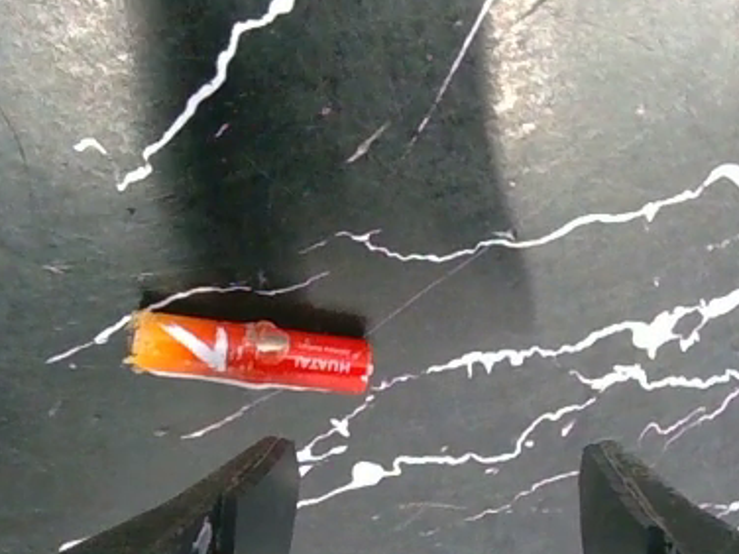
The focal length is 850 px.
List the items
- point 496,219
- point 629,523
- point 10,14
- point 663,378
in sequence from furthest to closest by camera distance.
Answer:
point 663,378, point 496,219, point 10,14, point 629,523

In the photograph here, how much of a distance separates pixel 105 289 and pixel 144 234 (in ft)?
0.04

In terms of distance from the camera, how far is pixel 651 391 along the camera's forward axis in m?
0.18

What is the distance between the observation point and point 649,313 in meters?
0.17

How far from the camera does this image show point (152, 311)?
0.514 feet

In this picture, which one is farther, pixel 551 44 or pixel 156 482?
pixel 156 482

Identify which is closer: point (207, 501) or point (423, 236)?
point (207, 501)

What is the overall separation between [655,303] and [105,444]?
11.5cm

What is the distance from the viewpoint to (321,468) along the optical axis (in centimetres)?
18.5

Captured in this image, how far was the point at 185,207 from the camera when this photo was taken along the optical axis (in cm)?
15.2

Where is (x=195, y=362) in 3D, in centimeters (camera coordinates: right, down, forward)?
(-3.0, 1.5, 15.5)

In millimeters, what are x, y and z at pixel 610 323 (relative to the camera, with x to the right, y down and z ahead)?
(50, 9, 171)

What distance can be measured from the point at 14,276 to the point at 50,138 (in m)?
0.03

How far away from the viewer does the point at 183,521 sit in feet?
0.33

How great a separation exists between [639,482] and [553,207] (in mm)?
61

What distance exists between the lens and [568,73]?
144 mm

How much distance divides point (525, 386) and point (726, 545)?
9.2 centimetres

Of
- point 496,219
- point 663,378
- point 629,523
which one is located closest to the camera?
point 629,523

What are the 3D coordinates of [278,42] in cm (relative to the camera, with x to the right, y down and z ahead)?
(-1.4, -3.6, 13.9)

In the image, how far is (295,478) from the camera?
0.494 feet

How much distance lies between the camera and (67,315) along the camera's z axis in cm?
16.1

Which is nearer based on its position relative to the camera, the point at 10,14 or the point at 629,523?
the point at 629,523

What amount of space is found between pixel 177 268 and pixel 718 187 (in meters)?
0.10
